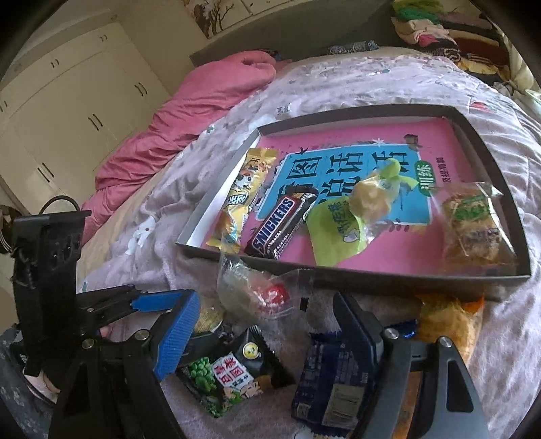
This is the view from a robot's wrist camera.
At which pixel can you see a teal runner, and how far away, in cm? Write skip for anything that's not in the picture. skip
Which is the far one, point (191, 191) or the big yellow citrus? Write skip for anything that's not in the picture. skip
Can the camera see the black pea packet right now? Yes
Can you see the dark blue packet? Yes
